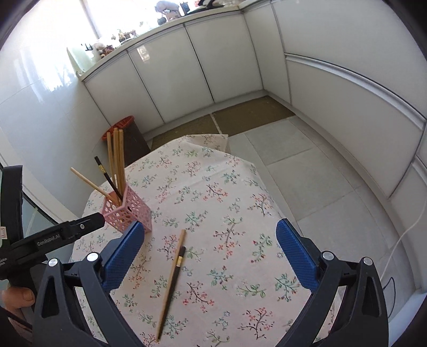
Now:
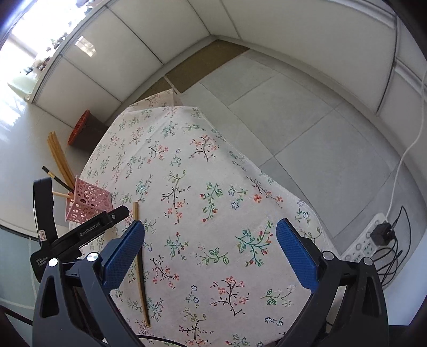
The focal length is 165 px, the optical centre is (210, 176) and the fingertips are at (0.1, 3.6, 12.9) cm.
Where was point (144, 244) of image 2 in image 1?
[183, 269]
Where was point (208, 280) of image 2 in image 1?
[242, 308]
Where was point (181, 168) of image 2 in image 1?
[239, 215]
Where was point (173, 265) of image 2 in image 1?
[211, 292]
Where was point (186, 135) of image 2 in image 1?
[248, 188]
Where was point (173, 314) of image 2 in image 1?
[194, 334]
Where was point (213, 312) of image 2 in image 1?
[238, 336]
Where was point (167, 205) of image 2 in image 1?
[218, 242]
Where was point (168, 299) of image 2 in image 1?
[195, 320]
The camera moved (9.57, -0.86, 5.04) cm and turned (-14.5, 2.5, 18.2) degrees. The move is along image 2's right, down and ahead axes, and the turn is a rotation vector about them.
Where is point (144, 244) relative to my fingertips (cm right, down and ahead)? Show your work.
Match in image 1: (183, 269)
Lens distortion: too large to triangulate
Depth by eye ≈ 24.6 cm
Right of the camera ≈ -11.2 cm
Down from the camera ≈ 11.6 cm
Offset = (right, down, depth) - fingertips = (-11.2, 11.6, 24.6) - (0.1, 3.6, 12.9) = (-11.3, 8.0, 11.7) cm
Between the fingers? no
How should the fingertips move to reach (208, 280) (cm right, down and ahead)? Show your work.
Match in image 1: (242, 308)
Lens distortion: too large to triangulate
Depth by eye ≈ 18.1 cm
Right of the camera ≈ -0.3 cm
Down from the camera ≈ 13.4 cm
Offset = (right, down, depth) - fingertips = (-0.3, 13.4, 18.1) - (0.1, 3.6, 12.9) = (-0.4, 9.8, 5.2) cm
Between the fingers? no
